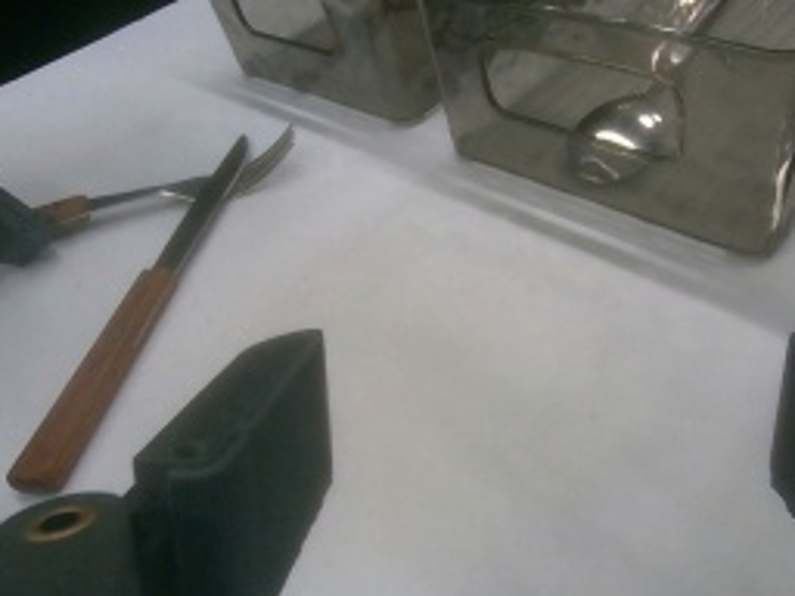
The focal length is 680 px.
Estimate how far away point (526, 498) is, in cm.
19.1
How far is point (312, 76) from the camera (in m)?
0.357
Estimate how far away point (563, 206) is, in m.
0.272
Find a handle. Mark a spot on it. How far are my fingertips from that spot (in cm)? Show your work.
Where the fingertips would meet: pixel (542, 365), depth ≈ 11.2 cm
Handle: pixel (45, 464), depth ≈ 21.3 cm
Ahead = object depth - fingertip depth = 21.3 - 11.2 = 10.1 cm
Right of the fingertips ≈ -15.0 cm
Down from the fingertips ≈ 3.7 cm
Total distance = sqrt(ahead^2 + right^2 + down^2) = sqrt(10.1^2 + (-15.0)^2 + 3.7^2) = 18.5 cm
